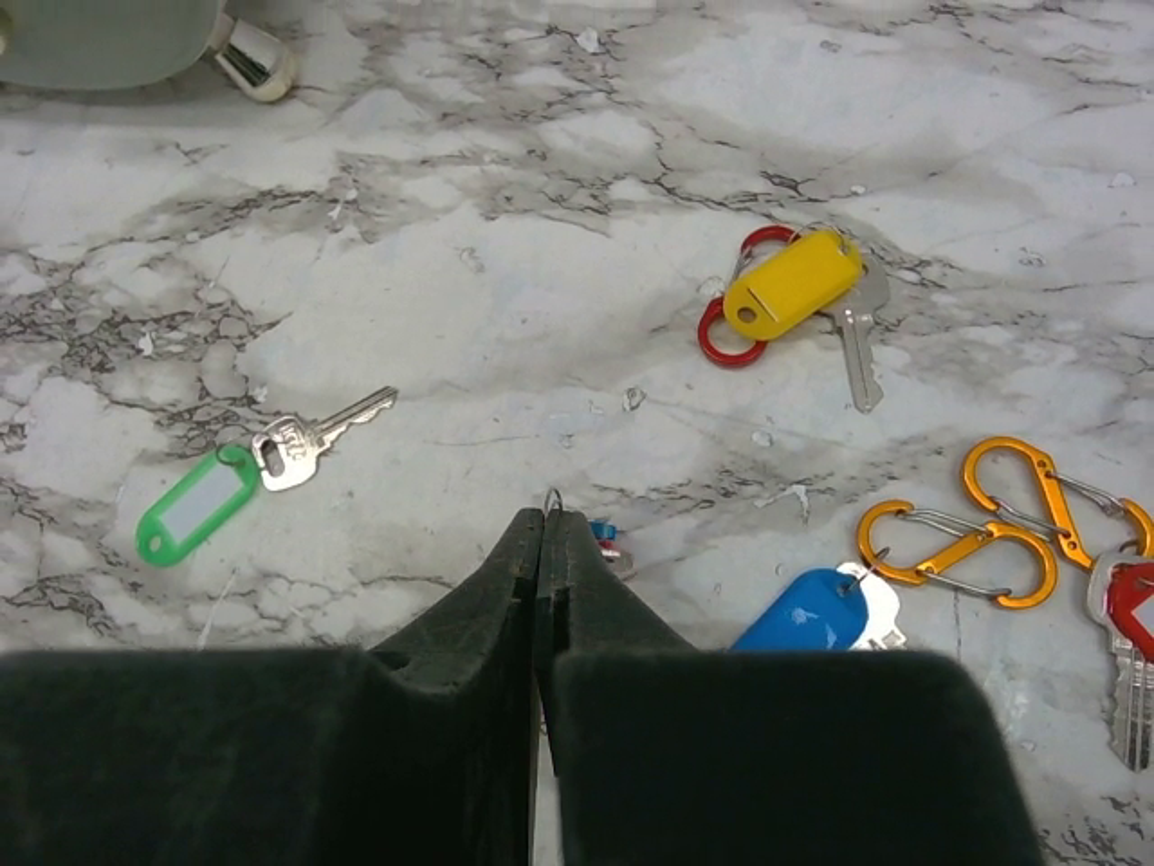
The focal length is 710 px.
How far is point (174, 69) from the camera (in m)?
0.266
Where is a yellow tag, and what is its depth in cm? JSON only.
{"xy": [815, 269], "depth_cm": 21.8}
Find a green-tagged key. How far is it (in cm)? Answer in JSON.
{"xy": [210, 495], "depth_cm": 23.7}
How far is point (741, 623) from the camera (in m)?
0.199
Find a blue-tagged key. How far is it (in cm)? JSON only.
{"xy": [819, 612], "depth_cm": 19.2}
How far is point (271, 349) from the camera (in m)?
0.253
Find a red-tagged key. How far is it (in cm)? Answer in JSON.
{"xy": [1127, 594], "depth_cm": 18.0}
